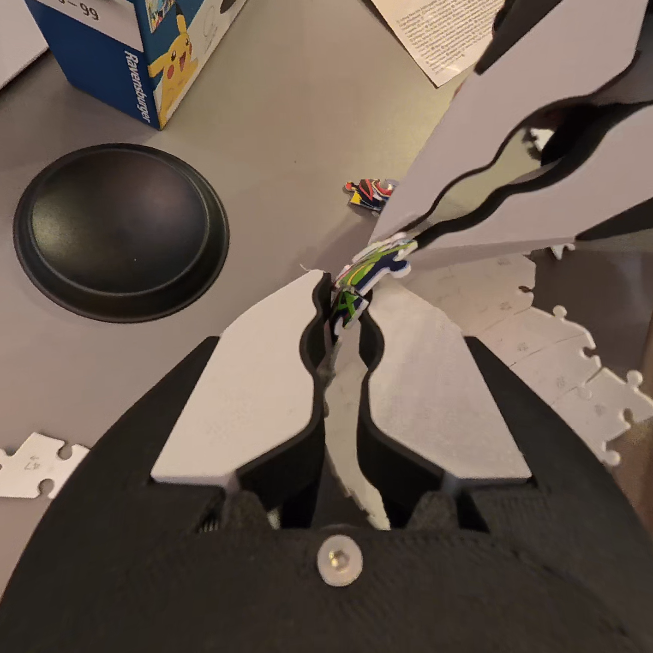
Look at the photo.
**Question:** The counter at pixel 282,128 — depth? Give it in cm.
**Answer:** 21.4 cm.

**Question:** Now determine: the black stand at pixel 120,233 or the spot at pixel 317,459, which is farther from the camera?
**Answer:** The black stand at pixel 120,233.

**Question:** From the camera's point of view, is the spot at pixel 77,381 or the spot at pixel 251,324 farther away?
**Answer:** The spot at pixel 77,381.

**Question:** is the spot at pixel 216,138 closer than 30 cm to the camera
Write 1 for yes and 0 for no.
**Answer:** 1

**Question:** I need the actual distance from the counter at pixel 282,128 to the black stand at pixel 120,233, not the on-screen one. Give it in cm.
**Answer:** 11.0 cm.

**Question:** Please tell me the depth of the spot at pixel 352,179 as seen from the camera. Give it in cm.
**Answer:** 22.1 cm.

